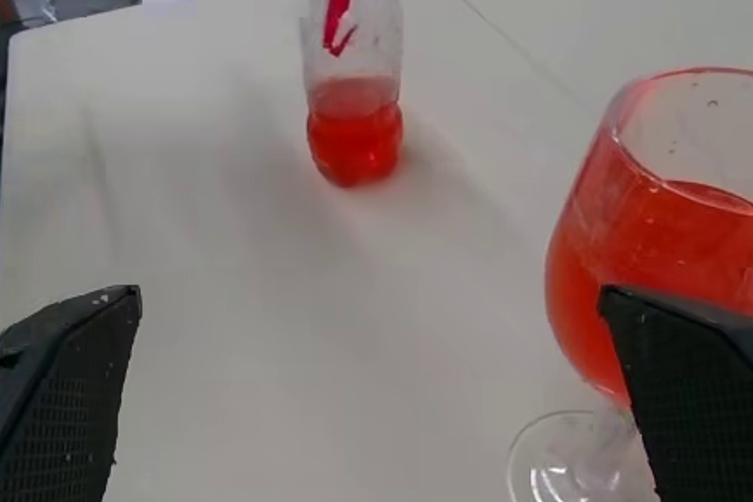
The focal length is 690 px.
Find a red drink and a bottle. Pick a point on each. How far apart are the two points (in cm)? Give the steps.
Red drink: at (353, 110), depth ≈ 39.6 cm
Bottle: at (353, 18), depth ≈ 36.1 cm
Gap in the image plane ≈ 4.2 cm
Depth gap = 39.6 - 36.1 = 3.5 cm
Total distance = √(gap in the image plane² + depth gap²) = √(4.2² + 3.5²) = 5.5 cm
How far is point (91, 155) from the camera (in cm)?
48.3
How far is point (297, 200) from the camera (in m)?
0.43
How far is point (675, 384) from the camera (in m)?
0.09
